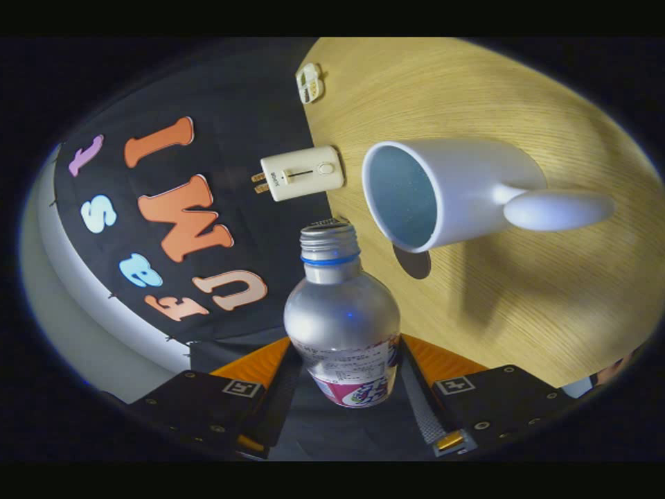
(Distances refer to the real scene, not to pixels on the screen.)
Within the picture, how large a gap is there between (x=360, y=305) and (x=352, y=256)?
0.03m

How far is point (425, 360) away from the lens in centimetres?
9.4

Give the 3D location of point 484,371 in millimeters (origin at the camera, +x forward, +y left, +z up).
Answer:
(64, -62, -57)

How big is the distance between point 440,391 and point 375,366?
0.05 m

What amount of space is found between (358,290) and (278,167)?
0.38 metres

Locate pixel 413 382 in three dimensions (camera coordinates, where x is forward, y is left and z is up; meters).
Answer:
(0.084, -0.038, -0.071)

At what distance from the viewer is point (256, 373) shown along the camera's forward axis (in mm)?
88

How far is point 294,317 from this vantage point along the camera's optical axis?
0.354ft

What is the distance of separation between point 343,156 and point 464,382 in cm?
42.7

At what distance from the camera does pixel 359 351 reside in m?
0.10

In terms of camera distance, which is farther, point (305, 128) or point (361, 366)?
point (305, 128)

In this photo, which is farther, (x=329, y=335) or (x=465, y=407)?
(x=329, y=335)

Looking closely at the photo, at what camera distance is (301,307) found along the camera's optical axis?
0.351ft

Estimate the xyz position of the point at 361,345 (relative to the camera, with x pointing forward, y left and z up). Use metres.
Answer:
(0.098, -0.014, -0.052)

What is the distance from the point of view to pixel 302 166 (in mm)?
410

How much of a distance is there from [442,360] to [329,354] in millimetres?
57

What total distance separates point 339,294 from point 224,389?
0.07 meters

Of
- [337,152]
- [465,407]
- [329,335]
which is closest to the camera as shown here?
[465,407]

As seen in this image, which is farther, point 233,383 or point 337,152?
point 337,152

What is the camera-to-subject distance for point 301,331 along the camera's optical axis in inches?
4.09

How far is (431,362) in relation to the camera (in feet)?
0.30

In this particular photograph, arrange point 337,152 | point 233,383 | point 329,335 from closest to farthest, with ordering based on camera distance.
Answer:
point 233,383
point 329,335
point 337,152

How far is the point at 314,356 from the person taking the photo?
0.10 m
